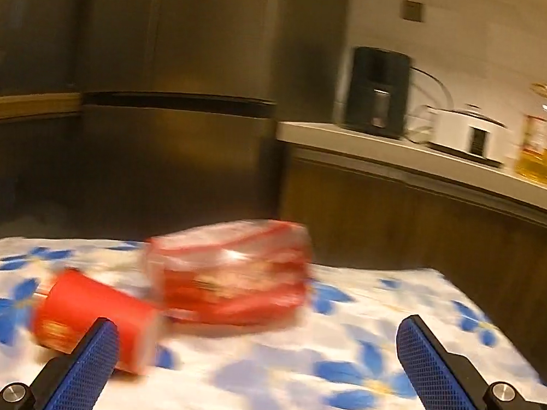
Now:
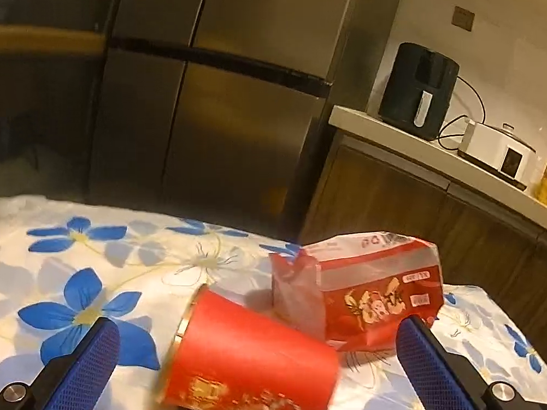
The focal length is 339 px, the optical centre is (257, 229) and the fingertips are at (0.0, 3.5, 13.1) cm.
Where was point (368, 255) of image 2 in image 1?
[228, 241]
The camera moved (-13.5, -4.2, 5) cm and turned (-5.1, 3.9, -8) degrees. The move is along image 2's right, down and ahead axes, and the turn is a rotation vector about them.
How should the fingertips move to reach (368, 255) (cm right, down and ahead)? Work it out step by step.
In image 1: (228, 241)
Lens distortion: small
Corrected for the turn = (228, 241) rotated by (5.1, -3.9, 8) degrees = (205, 205)
Parallax in x = 205 - 368 = -163 px
Pixels from centre = 205 - 257 = -52 px
Depth = (focal length * move right - pixels from centre * move ahead) / parallax = (339 * (-13.5) - (-52) * 5) / (-163) = (-4576.5 - (-260)) / (-163) = -4316.5 / (-163) = 26.5 cm
Right of the camera ≈ 9.0 cm
Down from the camera ≈ 2.1 cm
From the fingertips = (right, down, depth) - fingertips = (9.0, 2.1, 26.5) - (0.0, 3.5, 13.1) = (9.0, -1.4, 13.4) cm
Between the fingers? no
